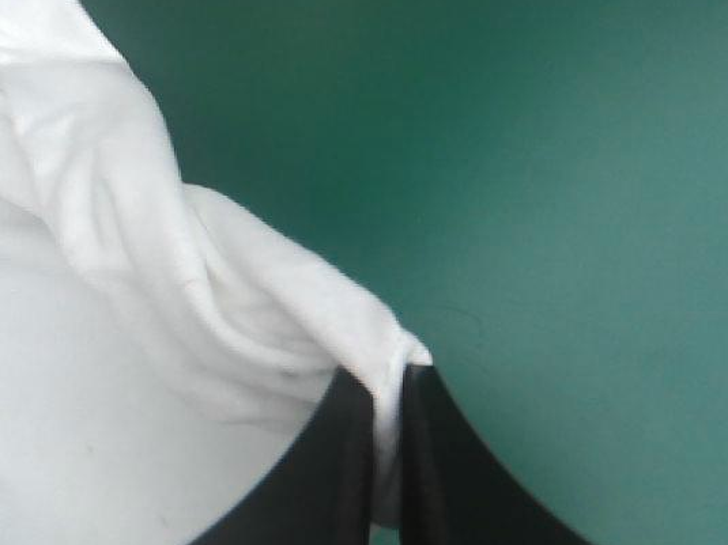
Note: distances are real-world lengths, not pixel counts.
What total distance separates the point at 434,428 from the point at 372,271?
8.29 inches

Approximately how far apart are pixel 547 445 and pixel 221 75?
22.9cm

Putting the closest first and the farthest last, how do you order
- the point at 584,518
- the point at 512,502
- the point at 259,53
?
the point at 512,502 → the point at 584,518 → the point at 259,53

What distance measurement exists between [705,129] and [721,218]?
0.040 metres

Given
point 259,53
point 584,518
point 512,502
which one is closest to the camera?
point 512,502

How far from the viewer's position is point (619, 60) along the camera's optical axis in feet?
0.988

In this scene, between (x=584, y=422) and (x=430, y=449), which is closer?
(x=430, y=449)

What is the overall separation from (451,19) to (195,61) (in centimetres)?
12.8

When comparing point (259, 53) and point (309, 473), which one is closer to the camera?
point (309, 473)

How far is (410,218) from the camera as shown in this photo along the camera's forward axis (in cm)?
30.6

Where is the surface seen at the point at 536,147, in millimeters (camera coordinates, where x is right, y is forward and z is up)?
(78, 302, 57)

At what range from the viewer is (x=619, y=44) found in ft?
0.992

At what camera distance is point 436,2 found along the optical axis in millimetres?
319

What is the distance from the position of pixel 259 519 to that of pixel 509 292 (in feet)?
0.764

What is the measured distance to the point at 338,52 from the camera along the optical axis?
0.323 m

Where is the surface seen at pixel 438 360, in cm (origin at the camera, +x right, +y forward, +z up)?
(3.3, 29.4, -3.8)

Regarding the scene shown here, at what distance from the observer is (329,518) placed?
0.074 m

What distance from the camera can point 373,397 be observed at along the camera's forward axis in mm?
105

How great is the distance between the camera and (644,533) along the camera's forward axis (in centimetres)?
27.1

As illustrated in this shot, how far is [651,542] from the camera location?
0.887ft

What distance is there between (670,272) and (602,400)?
0.062 m

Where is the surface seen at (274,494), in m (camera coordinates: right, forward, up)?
(-0.010, 0.080, -0.025)

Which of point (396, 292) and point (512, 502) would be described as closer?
point (512, 502)
